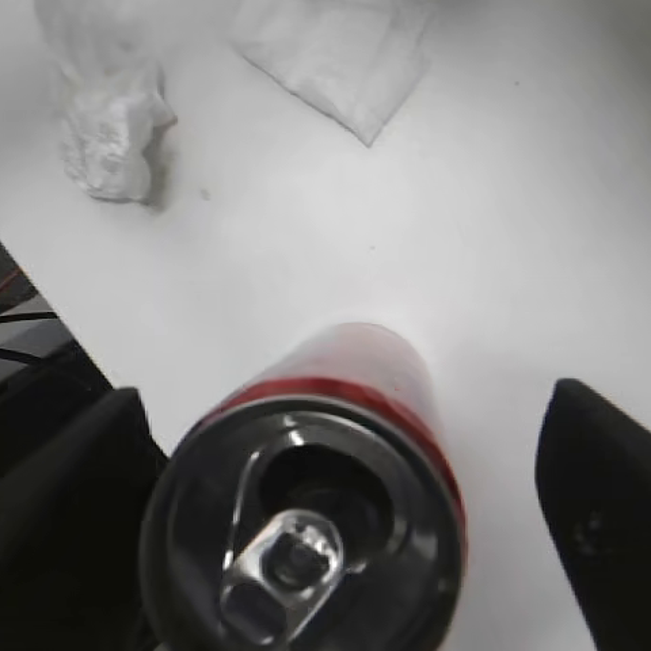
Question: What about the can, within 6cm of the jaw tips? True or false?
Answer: true

